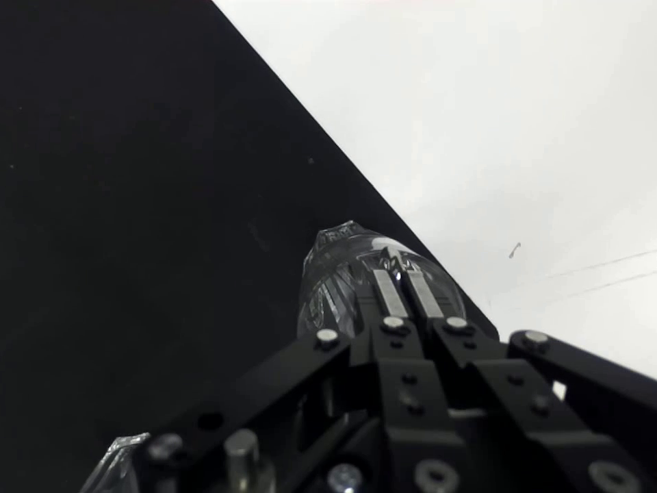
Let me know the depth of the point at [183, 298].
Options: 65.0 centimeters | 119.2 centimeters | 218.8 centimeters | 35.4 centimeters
35.4 centimeters
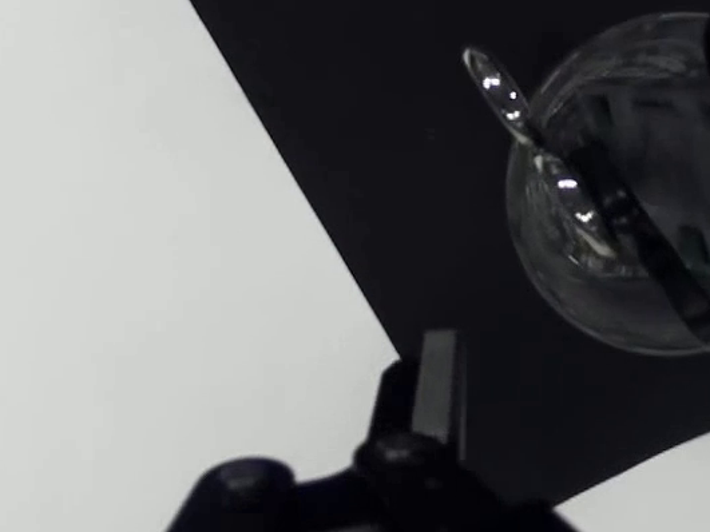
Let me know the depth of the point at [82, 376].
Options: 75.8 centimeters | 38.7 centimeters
38.7 centimeters
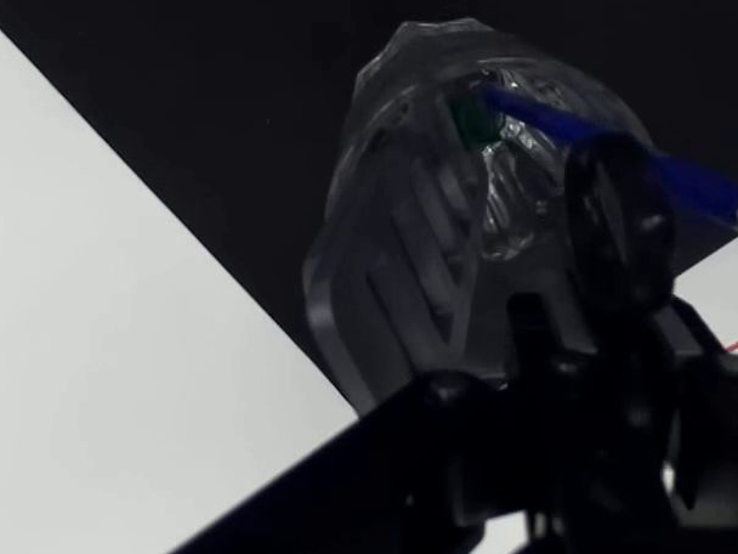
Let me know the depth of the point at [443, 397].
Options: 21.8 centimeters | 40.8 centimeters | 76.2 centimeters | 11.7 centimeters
11.7 centimeters
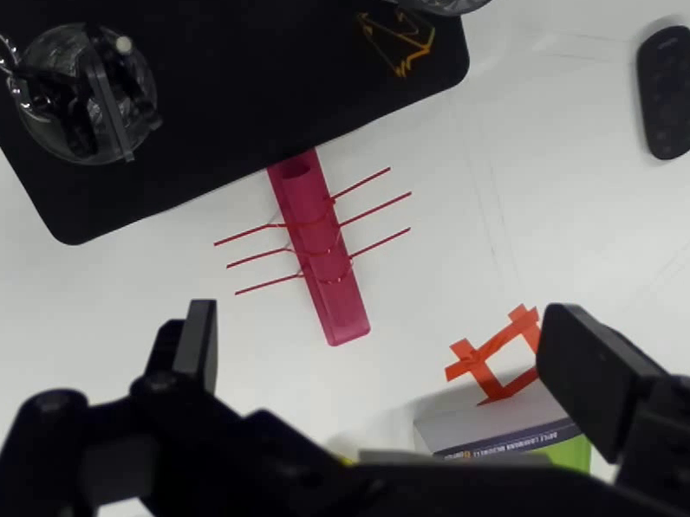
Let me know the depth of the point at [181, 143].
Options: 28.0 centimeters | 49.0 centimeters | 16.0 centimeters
49.0 centimeters
